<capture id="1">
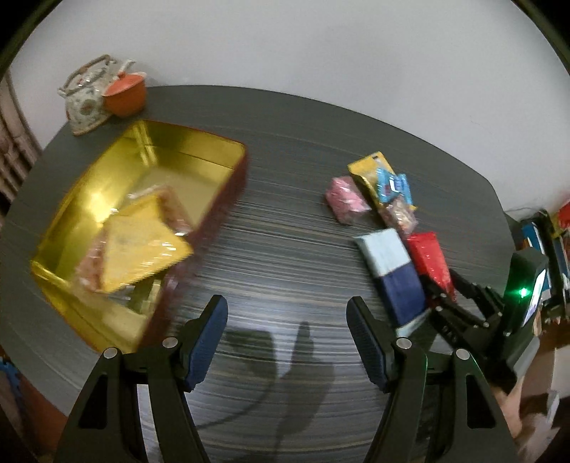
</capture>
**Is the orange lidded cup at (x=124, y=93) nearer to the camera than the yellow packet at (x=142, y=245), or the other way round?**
the yellow packet

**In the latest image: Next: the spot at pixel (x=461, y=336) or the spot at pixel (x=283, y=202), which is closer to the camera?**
the spot at pixel (x=461, y=336)

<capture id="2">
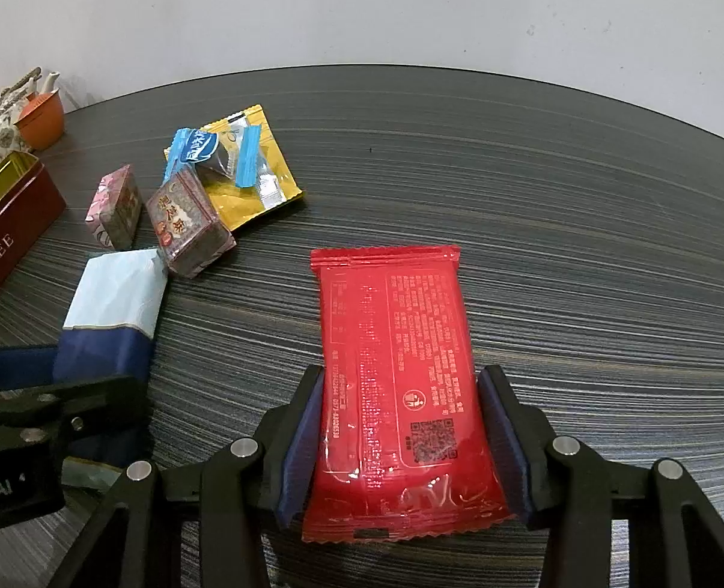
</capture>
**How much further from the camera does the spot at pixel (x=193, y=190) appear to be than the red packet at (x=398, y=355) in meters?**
0.039 m

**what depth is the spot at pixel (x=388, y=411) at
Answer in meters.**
0.109 m

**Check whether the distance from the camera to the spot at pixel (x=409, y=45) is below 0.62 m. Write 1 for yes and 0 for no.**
1

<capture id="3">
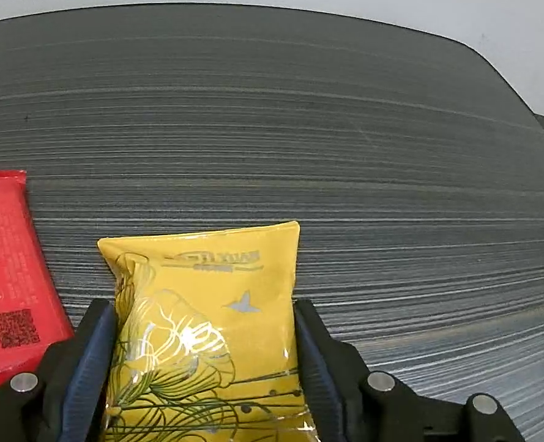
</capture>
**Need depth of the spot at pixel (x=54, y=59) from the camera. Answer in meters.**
0.217 m

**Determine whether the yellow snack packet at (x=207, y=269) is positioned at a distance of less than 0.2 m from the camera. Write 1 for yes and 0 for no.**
1

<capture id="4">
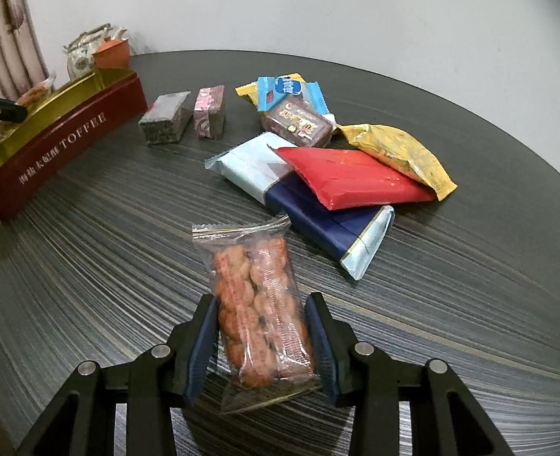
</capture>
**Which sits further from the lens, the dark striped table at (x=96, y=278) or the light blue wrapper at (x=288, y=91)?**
the light blue wrapper

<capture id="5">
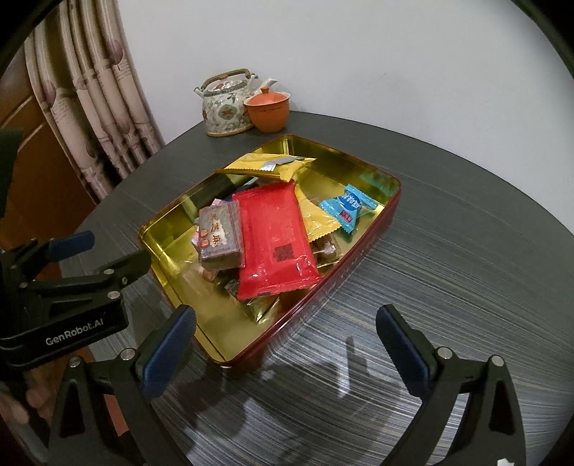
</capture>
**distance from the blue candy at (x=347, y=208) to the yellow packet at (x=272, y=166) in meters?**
0.088 m

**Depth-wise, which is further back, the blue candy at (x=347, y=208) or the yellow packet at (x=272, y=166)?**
the blue candy

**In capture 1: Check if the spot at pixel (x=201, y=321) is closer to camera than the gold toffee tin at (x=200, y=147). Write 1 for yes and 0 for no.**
1

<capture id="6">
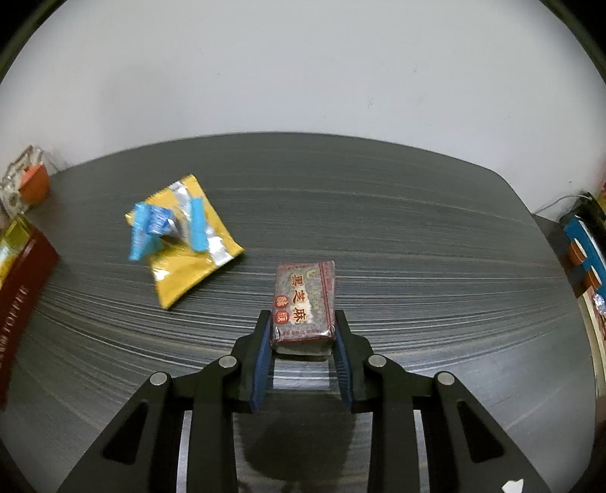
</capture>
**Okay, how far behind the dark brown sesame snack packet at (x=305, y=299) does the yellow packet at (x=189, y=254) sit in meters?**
0.040 m

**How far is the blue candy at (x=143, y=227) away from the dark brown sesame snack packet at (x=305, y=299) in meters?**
0.113 m

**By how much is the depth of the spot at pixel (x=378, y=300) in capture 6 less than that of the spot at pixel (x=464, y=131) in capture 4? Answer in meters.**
0.105 m

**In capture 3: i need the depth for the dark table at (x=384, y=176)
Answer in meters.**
0.192 m

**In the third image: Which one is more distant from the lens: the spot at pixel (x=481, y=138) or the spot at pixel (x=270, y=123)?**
the spot at pixel (x=481, y=138)

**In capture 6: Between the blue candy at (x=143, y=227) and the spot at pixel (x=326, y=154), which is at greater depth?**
the spot at pixel (x=326, y=154)

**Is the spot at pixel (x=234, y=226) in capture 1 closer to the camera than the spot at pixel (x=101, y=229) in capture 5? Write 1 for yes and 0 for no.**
1

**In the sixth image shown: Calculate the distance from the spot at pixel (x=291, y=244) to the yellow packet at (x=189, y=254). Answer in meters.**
0.077 m

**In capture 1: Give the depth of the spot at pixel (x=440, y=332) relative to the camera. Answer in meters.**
0.155 m

